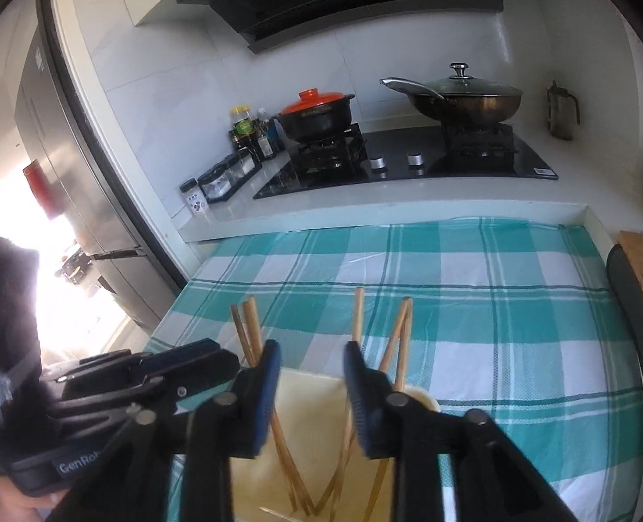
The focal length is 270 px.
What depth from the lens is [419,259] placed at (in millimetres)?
423

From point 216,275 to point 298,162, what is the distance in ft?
1.295

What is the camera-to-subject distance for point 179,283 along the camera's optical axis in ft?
2.643

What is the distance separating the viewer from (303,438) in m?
0.190

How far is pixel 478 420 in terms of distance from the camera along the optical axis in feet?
0.199

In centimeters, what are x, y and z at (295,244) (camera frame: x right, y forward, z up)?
(-5.3, 55.9, 3.4)

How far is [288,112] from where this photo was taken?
64.4 centimetres

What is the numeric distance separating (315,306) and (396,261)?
0.503ft

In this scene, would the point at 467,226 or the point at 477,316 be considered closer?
the point at 477,316

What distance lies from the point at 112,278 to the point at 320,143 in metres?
1.292

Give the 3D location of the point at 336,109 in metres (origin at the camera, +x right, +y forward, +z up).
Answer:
(0.044, 0.639, 0.405)

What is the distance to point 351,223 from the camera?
537mm

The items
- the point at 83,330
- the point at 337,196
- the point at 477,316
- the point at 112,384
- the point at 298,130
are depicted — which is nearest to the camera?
the point at 112,384

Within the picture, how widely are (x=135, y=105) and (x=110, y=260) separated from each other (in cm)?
77.9

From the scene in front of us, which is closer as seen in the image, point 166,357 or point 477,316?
point 166,357

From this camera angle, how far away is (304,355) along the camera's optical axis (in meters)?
0.351

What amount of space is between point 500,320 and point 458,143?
1.520 ft

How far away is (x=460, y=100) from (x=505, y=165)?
17.3cm

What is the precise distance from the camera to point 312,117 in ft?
2.089

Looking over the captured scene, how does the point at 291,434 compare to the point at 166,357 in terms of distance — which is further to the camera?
the point at 291,434

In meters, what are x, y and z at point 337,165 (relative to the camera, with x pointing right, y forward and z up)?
(0.043, 0.689, 0.255)

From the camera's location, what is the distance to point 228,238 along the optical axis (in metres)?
0.684

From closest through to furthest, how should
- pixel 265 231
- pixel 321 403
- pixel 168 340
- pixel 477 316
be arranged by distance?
pixel 321 403, pixel 477 316, pixel 168 340, pixel 265 231
